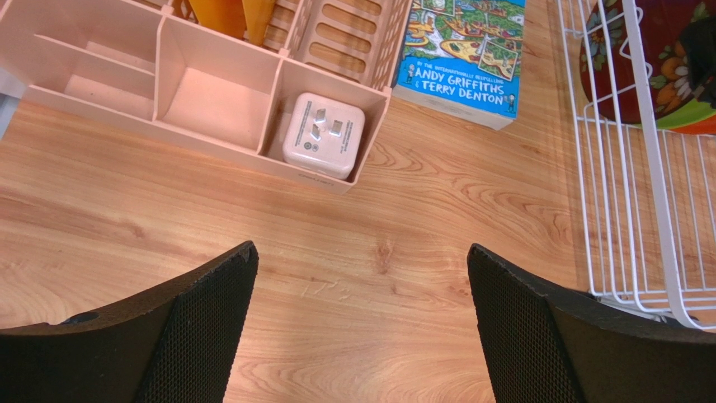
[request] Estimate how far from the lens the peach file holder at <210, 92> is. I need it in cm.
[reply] Roughly 30.3 cm.
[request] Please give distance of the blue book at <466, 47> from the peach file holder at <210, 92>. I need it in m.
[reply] I'd say 0.261 m.
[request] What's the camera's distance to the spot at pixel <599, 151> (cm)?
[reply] 43.4 cm.
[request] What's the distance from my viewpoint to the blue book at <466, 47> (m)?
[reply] The blue book at <466, 47> sits about 0.382 m away.
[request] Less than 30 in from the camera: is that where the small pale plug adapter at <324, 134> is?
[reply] Yes.
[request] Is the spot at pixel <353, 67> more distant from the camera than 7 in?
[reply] Yes.
